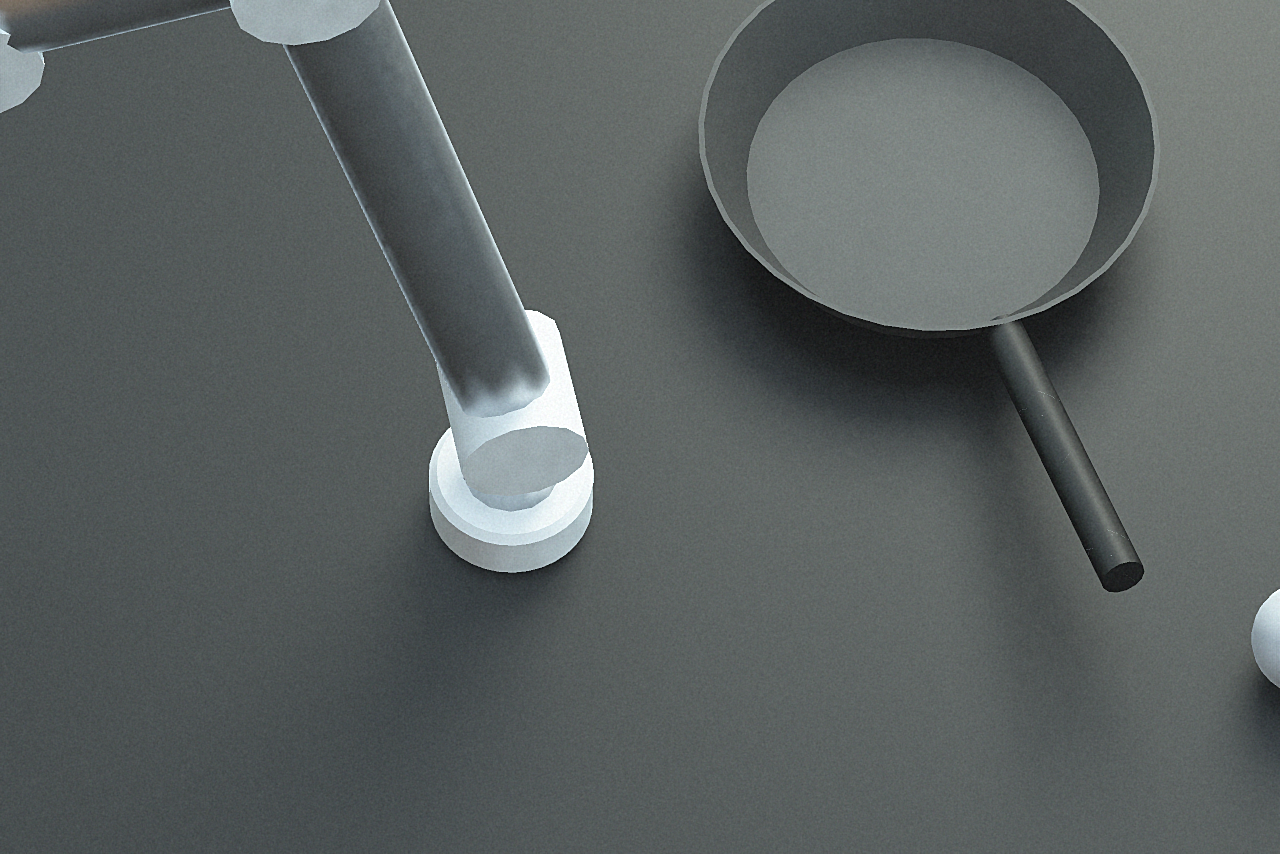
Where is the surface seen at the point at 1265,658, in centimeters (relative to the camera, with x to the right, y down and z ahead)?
(30.4, 11.3, 217.2)

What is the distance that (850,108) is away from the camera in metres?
2.373

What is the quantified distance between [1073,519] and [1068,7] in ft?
1.064

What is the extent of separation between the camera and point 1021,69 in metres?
2.389

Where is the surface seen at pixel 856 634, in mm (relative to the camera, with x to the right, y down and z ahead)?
(107, 103, 2212)

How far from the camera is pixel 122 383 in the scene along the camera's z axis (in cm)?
227.8

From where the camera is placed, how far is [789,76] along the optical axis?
2380mm

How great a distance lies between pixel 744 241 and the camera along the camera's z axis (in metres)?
2.278

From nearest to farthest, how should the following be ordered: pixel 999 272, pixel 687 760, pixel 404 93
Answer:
pixel 404 93
pixel 687 760
pixel 999 272

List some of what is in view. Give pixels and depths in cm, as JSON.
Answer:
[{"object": "pan", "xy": [941, 183], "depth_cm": 235.0}]

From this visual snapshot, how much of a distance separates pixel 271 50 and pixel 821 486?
15.48 inches

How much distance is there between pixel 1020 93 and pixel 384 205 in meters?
0.535

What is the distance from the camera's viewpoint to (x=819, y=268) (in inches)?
91.34

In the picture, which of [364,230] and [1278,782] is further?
[364,230]

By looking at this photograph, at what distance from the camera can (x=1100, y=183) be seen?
92.55 inches

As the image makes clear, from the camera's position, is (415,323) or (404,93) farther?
(415,323)

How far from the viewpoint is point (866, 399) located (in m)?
2.284

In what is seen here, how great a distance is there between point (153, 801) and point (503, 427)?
0.250m
